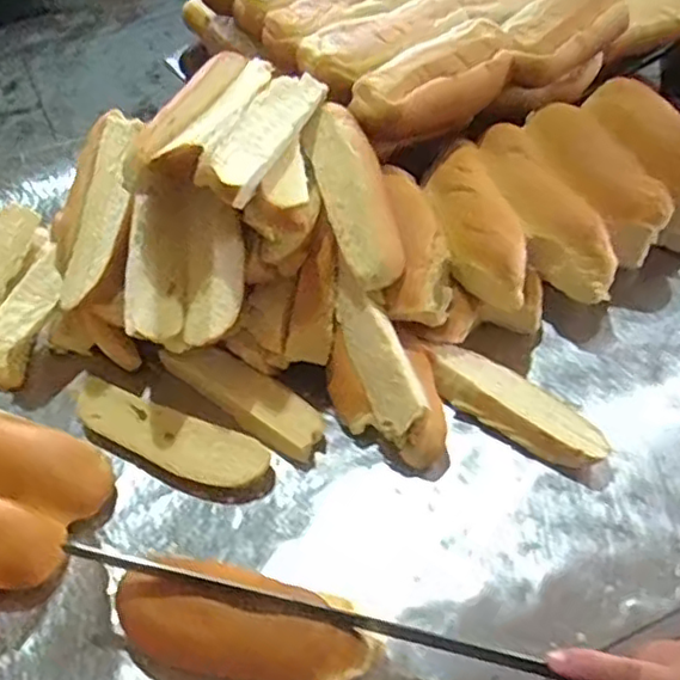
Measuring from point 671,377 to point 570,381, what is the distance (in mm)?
77

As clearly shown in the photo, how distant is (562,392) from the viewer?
0.546 m

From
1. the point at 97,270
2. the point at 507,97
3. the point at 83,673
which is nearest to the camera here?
the point at 83,673

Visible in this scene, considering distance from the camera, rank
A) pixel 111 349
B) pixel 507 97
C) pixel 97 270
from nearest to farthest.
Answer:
pixel 97 270 → pixel 111 349 → pixel 507 97

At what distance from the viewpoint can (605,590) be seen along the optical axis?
0.464 m

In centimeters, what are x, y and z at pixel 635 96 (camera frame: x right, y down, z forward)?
(24.2, -20.0, 60.8)

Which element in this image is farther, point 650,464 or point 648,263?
point 648,263

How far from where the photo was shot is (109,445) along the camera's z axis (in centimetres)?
53.2

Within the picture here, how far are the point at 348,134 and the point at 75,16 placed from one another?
2267mm

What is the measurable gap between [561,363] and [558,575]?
6.46 inches

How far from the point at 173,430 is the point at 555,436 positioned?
0.871ft

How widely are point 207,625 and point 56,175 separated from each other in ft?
1.550

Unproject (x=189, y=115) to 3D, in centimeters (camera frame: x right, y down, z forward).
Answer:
(-9.9, -14.8, 48.1)

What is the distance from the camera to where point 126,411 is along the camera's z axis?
1.744ft

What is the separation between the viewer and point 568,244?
54.0cm

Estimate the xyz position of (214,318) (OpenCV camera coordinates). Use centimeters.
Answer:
(-8.3, -1.4, 48.1)

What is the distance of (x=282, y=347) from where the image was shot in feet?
1.750

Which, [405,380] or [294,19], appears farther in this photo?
[294,19]

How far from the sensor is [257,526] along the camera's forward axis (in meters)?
0.497

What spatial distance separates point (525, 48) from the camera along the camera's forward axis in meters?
0.586

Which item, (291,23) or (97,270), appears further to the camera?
(291,23)

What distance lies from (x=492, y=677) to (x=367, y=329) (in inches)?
9.11

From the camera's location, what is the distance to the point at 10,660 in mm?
456
